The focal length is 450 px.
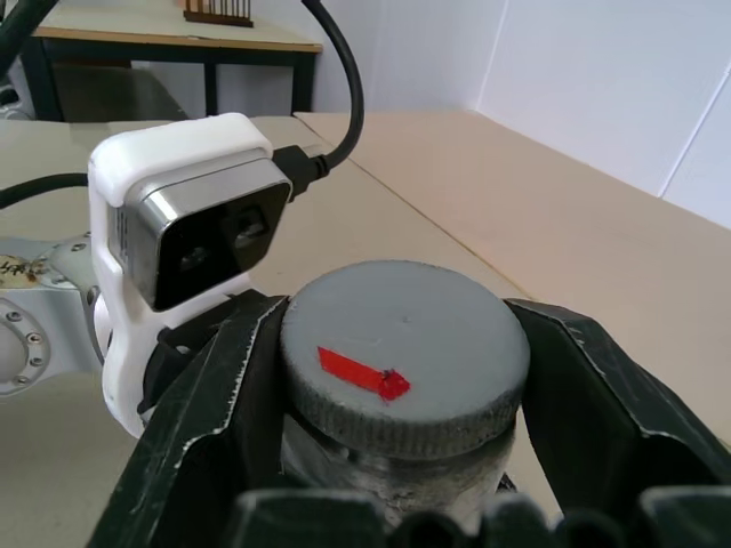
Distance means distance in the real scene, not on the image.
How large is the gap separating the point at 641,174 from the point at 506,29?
37.6 cm

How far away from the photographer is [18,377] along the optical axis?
0.18m

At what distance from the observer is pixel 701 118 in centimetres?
61.1

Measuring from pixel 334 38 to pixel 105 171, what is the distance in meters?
0.10

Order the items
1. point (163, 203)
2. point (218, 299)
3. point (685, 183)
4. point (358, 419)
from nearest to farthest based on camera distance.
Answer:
1. point (358, 419)
2. point (163, 203)
3. point (218, 299)
4. point (685, 183)

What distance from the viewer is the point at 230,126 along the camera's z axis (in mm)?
121

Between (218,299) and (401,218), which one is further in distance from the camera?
(401,218)

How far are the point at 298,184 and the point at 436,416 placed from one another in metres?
0.09

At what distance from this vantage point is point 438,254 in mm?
433

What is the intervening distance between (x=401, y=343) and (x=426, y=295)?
0.02 m

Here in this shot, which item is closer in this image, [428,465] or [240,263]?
[428,465]

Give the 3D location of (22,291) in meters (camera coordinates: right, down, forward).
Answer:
(-0.125, 0.009, 0.165)

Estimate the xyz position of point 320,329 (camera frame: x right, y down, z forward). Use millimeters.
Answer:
(-8, 12, 86)

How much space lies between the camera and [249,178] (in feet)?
0.38

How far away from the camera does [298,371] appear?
0.08 m

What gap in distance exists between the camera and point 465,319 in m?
0.09

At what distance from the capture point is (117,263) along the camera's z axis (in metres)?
0.12

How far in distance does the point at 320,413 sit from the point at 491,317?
1.54 inches

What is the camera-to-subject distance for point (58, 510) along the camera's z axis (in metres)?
0.20

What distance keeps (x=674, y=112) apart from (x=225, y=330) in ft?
2.51

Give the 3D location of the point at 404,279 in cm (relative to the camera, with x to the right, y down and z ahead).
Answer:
(1.0, 0.2, 10.3)

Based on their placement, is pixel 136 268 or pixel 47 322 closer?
pixel 136 268

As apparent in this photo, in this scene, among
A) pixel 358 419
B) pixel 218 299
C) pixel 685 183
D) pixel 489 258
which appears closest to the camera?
pixel 358 419
